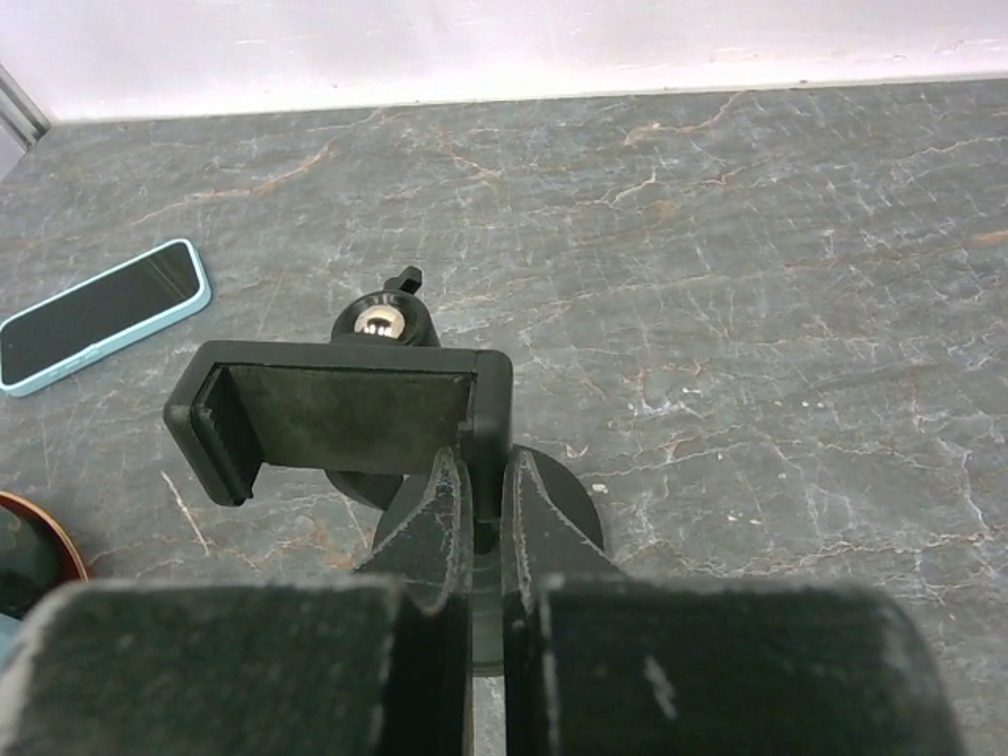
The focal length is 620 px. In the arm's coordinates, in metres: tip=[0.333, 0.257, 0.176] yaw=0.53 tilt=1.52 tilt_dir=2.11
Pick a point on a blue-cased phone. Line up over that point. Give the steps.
Blue-cased phone: pixel (103, 315)
Going straight down, the gripper lands at: (493, 465)
Offset right in the image ≈ -0.310 m
Offset up in the image ≈ 0.227 m
Image right, in the arm's axes = (cos(yaw), sin(yaw)) = (cos(0.53), sin(0.53)) = (0.863, 0.506)
Image up, in the arm's axes = (-sin(yaw), cos(yaw)) = (-0.506, 0.863)
Move = offset right × image right + offset up × image up = -0.310 × (0.863, 0.506) + 0.227 × (-0.506, 0.863) = (-0.382, 0.039) m
Goal = tip + move = (0.333, 0.257) + (-0.382, 0.039) = (-0.049, 0.296) m
Distance to move = √((-0.382)² + 0.039²) = 0.384 m
Lined up before the move (within 0.02 m)? 0.384 ≥ 0.02, so no
